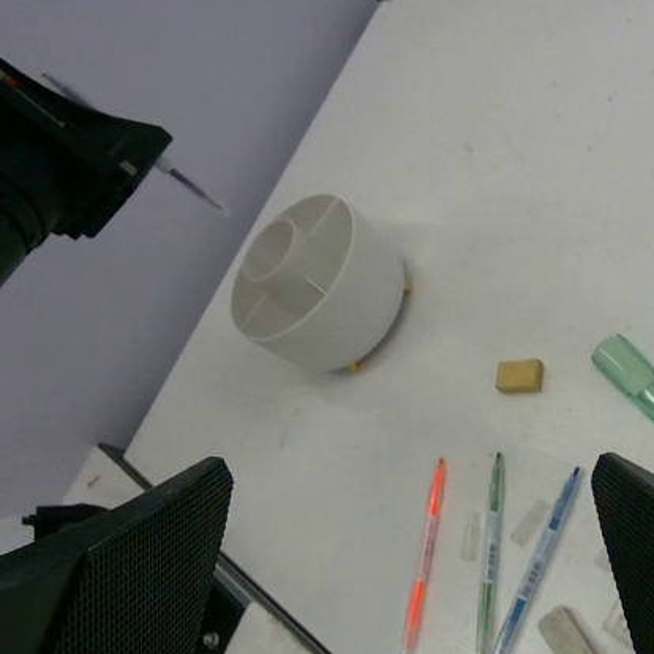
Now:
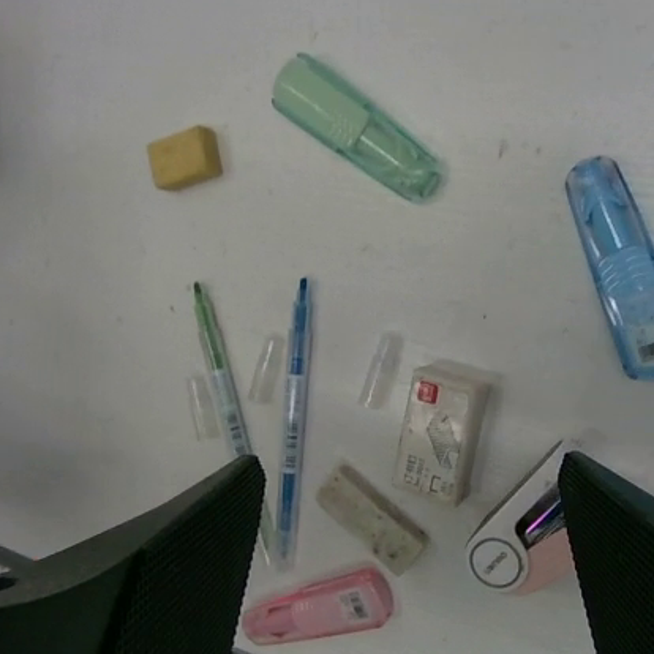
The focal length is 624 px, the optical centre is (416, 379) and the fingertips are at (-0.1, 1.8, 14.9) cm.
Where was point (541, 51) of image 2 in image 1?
out of view
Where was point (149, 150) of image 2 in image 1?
[499, 365]
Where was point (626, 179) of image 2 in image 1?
out of view
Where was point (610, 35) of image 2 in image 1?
out of view
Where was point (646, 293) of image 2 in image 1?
out of view
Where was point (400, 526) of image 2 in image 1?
out of view
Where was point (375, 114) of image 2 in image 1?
out of view
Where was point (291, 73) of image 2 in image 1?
[608, 344]
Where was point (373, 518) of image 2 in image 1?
[580, 652]
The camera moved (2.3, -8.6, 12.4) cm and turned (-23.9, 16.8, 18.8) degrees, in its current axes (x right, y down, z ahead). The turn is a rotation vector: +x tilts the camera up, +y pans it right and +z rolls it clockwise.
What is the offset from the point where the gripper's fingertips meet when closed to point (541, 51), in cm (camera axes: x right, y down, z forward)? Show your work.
Match in image 1: out of view, so can't triangulate
Estimated depth ≈ 23.9 cm
Right of the camera = (x − centre x) × depth ÷ focal length = (541 − 416) × 23.9 ÷ 624 = 4.8 cm
Down from the camera = (y − centre y) × depth ÷ focal length = (51 − 379) × 23.9 ÷ 624 = -12.6 cm
From the fingertips = (right, down, depth) − fingertips = (4.8, -12.6, 23.9) − (-0.1, 1.8, 14.9) = (4.9, -14.4, 9.0) cm
Between the fingers? no
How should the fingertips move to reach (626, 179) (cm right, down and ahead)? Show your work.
Match in image 1: out of view, so can't triangulate
Estimated depth ≈ 23.3 cm
Right of the camera = (x − centre x) × depth ÷ focal length = (626 − 416) × 23.3 ÷ 624 = 7.8 cm
Down from the camera = (y − centre y) × depth ÷ focal length = (179 − 379) × 23.3 ÷ 624 = -7.5 cm
From the fingertips = (right, down, depth) − fingertips = (7.8, -7.5, 23.3) − (-0.1, 1.8, 14.9) = (7.9, -9.3, 8.4) cm
Between the fingers? no
